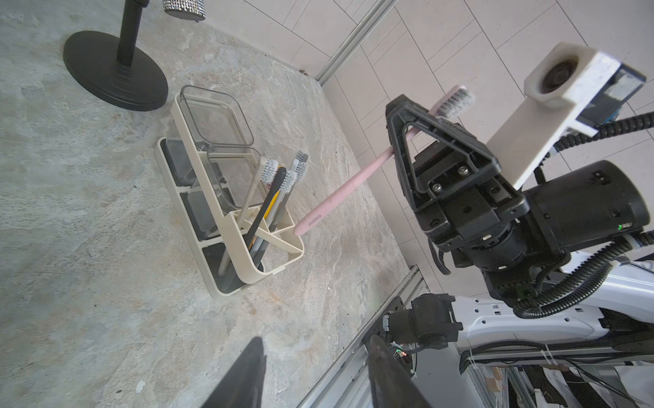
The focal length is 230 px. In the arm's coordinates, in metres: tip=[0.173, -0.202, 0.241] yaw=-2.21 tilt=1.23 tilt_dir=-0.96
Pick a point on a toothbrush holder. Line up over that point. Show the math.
Toothbrush holder: at (244, 254)
Where the gripper would land: (165, 373)
Error right in the image ~ 0.016 m
Error up in the image ~ 0.094 m
Image right, in the arm's axes = (cos(yaw), sin(yaw)) = (cos(-2.21), sin(-2.21)) = (-0.597, -0.803)
Image up, in the arm's axes = (-sin(yaw), cos(yaw)) = (0.803, -0.597)
Move = error right * image right + error up * image up = 0.016 * (-0.597, -0.803) + 0.094 * (0.803, -0.597) = (0.066, -0.069) m
Goal = tip + move = (0.173, -0.202) + (0.066, -0.069) = (0.239, -0.271) m
Length of the move = sqrt(0.066**2 + (-0.069)**2) = 0.095 m
Lined up before the move (within 0.02 m)? 0.095 >= 0.02, so no
